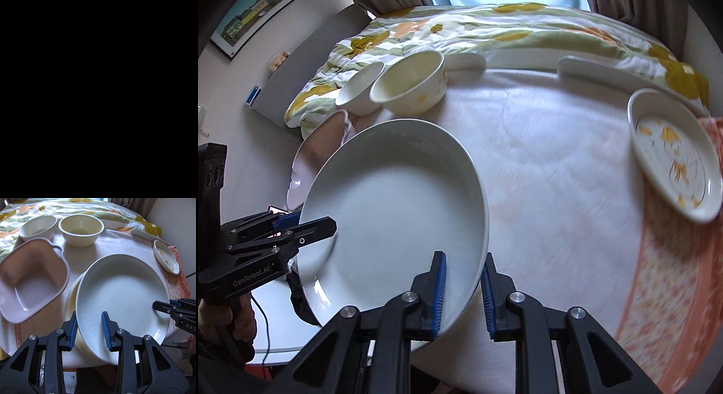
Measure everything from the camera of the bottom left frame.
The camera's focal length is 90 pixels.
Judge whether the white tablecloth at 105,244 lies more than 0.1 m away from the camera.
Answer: Yes
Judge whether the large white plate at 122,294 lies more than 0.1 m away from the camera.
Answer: Yes
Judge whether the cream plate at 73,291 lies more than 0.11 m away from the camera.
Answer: Yes
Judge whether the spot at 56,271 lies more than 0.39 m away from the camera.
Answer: No
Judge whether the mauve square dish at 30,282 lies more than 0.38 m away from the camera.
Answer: No
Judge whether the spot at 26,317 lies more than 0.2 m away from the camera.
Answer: No
